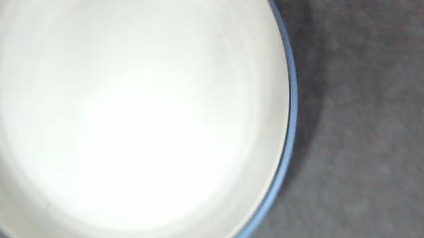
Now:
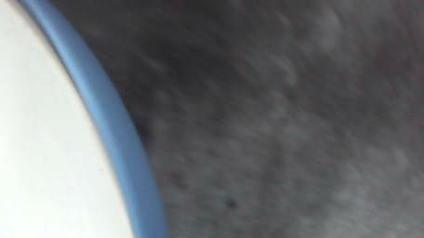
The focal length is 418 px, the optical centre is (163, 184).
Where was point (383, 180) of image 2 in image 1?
[390, 26]
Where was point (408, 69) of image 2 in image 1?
out of view
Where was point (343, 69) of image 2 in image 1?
out of view
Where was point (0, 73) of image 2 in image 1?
out of view
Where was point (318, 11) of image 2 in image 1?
out of view
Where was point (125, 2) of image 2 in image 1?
out of view
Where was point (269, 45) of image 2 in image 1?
out of view
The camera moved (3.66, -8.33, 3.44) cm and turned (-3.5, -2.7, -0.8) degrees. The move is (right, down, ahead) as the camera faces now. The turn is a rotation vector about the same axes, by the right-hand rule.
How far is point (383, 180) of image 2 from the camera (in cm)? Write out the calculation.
Match in image 1: (390, 26)
Lens distortion: small
Corrected for the turn = (390, 26) rotated by (3.5, 2.7, 0.8) degrees = (425, -5)
Parallax in y = -5 - 180 = -185 px
Pixels from centre = -5 - 184 = -189 px
Depth = (focal length · move down - pixels from centre · move ahead) / parallax = (418 · (-8.33) - (-189) · 3.44) / (-185) = (-3481.94 - (-650.16)) / (-185) = -2831.78 / (-185) = 15.3 cm
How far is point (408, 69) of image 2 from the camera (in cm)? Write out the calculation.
Match in image 1: out of view, so can't triangulate
Depth by eye ≈ 14.1 cm
